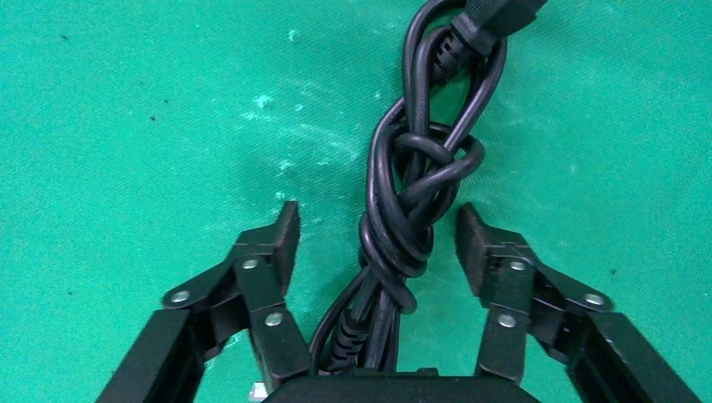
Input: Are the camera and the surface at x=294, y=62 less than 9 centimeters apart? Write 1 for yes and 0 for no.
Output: 0
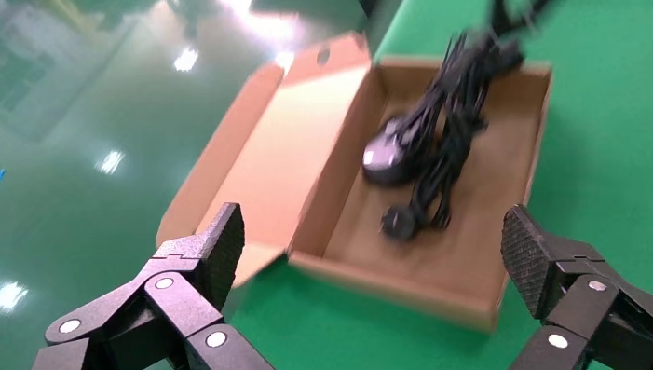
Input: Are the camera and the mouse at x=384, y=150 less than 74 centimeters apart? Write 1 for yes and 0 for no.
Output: 1
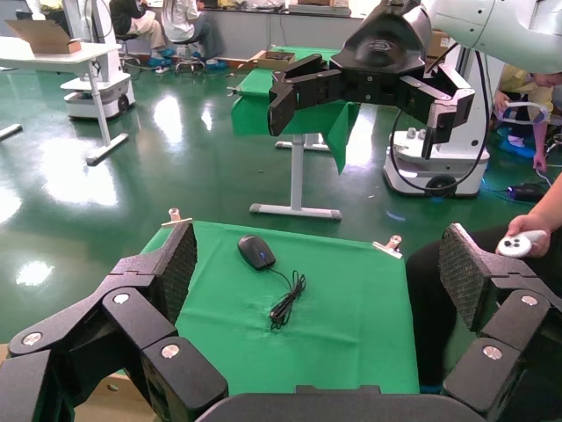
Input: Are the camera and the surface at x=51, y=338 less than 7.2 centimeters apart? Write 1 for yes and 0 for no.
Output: 0
